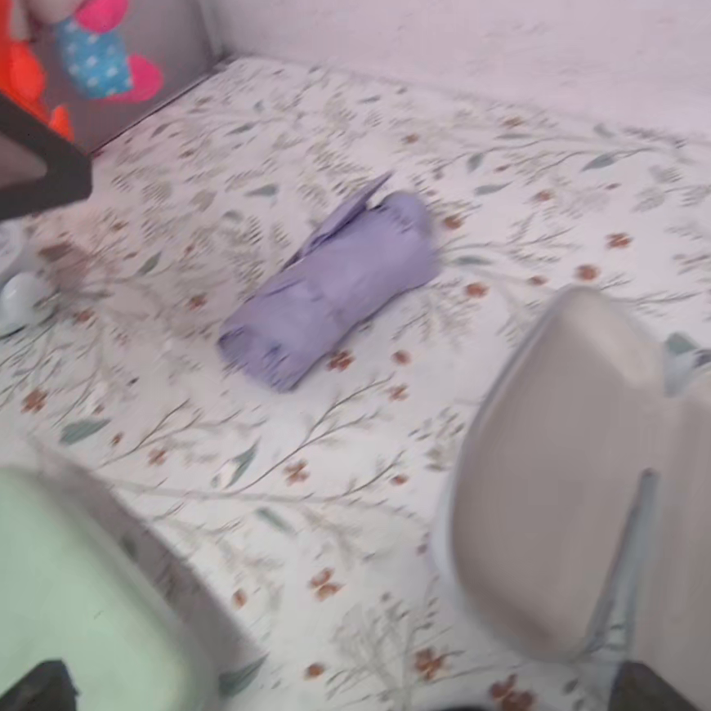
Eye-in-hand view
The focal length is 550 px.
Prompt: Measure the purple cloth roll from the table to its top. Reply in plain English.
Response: Its top is 47mm up.

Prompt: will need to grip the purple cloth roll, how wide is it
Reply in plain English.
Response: About 61mm across.

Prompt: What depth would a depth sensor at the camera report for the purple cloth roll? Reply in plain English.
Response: I'd estimate 349mm.

